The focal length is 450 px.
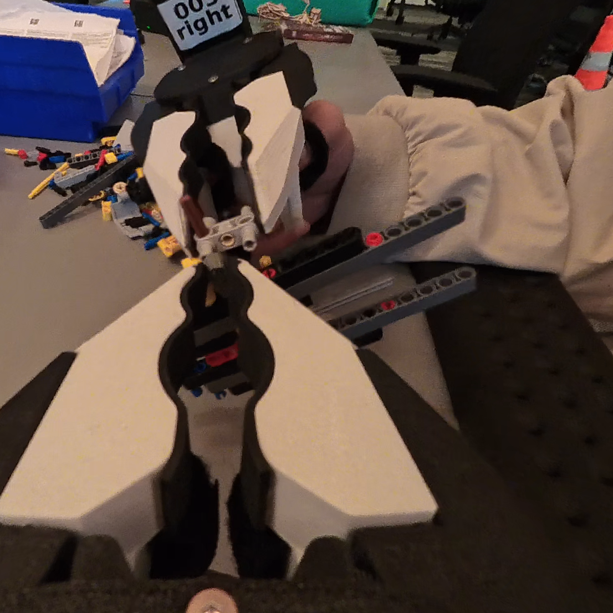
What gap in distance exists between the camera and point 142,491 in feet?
0.21

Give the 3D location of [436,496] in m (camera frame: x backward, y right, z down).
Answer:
(-0.072, 0.018, 0.029)

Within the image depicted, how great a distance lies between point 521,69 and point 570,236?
2.815 feet

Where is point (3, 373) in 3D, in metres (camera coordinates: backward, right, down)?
(-0.220, -0.168, 0.038)

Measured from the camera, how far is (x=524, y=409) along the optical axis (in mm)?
250

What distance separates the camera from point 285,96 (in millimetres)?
196

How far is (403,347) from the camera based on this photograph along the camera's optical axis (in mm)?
301

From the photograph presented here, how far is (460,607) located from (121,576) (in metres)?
0.04

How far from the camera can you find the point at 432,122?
348 mm

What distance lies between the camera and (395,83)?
82.2 centimetres

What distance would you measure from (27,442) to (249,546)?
0.468ft

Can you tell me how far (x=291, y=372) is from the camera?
9.1 centimetres

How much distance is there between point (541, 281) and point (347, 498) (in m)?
0.32

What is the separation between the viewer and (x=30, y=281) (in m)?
0.28

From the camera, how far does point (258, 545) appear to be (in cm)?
18.5

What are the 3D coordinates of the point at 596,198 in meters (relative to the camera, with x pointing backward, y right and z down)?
(-0.362, 0.198, -0.076)

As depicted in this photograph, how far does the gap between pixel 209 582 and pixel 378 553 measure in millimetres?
24
